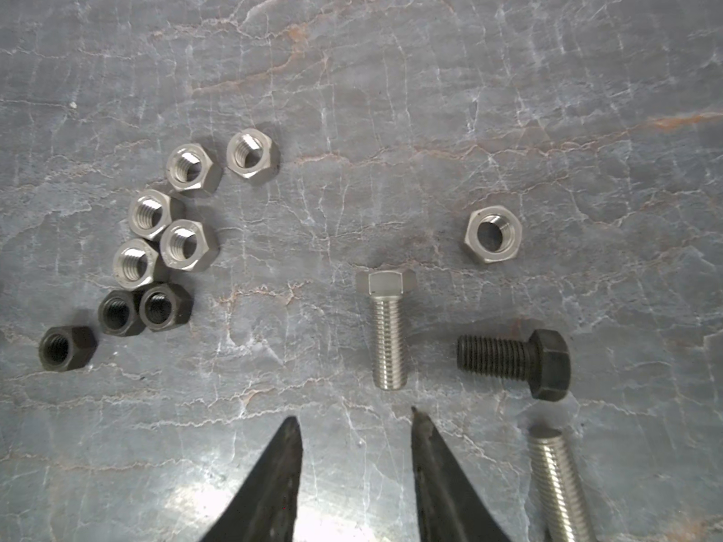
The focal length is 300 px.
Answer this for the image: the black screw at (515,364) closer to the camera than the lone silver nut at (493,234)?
Yes.
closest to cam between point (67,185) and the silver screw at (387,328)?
The silver screw at (387,328).
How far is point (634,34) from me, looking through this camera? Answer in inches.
Approx. 6 in.
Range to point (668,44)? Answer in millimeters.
Approx. 149 mm.
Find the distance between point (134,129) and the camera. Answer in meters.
Approx. 0.17 m.
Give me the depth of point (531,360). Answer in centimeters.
Approx. 13 cm.
